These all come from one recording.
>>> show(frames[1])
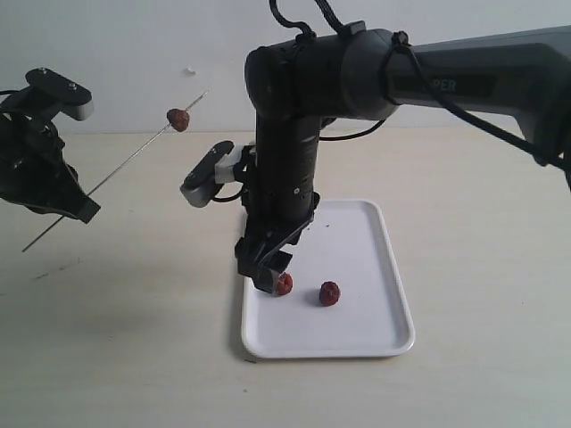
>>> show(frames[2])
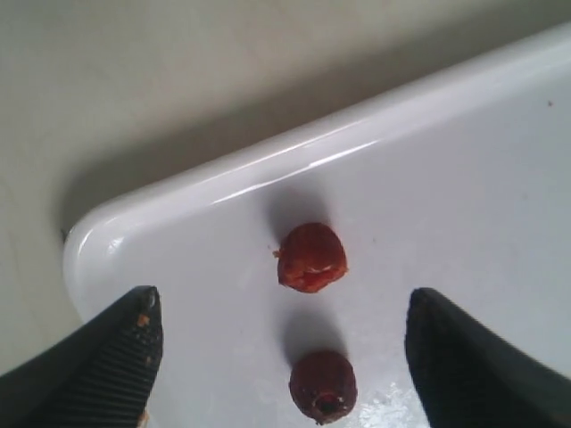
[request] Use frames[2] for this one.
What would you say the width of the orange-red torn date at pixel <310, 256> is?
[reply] 2.7cm
